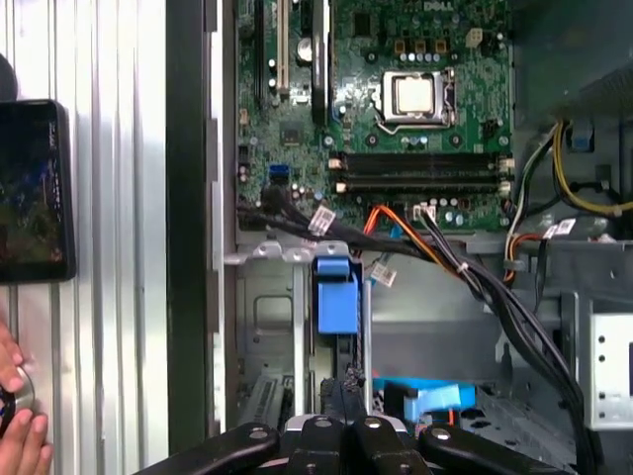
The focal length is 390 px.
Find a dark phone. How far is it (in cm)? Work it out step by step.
Position in the image: (36, 210)
Opposite edges: (38, 100), (38, 281)
Span in pixels = 281 - 100 = 181 px
Real span ~ 16.5 cm
Depth = focal length * real span / span in pixels = 390 * 16.5 / 181 = 35.6 cm
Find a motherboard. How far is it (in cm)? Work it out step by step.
Position in the image: (374, 101)
Opposite edges: (237, 116), (511, 116)
Span in pixels = 511 - 237 = 274 px
Real span ~ 24.5 cm
Depth = focal length * real span / span in pixels = 390 * 24.5 / 274 = 34.9 cm
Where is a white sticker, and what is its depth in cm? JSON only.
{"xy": [323, 217], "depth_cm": 27.5}
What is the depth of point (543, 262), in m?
0.284
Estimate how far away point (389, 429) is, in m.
0.109
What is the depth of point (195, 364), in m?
0.190
